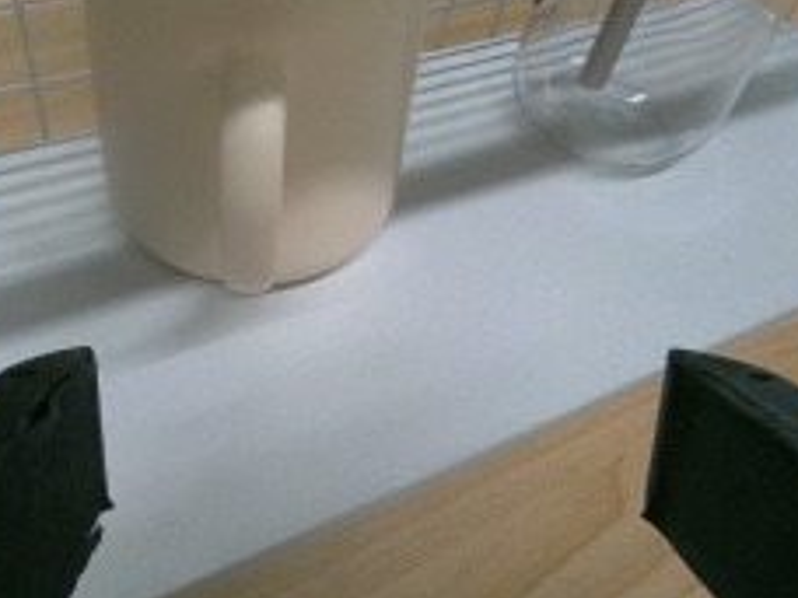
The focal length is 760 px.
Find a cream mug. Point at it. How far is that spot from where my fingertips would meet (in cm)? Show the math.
Where the fingertips would meet: pixel (366, 400), depth ~ 11.4 cm
Cream mug: pixel (253, 26), depth ~ 14.6 cm
Ahead = object depth - fingertip depth = 14.6 - 11.4 = 3.2 cm
Right of the fingertips ~ -1.9 cm
Down from the fingertips ~ -7.0 cm
Total distance = sqrt(ahead**2 + right**2 + down**2) = sqrt(3.2**2 + (-1.9)**2 + (-7.0)**2) = 7.9 cm
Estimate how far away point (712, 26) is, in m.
0.211
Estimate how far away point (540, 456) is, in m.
0.206
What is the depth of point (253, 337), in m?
0.202
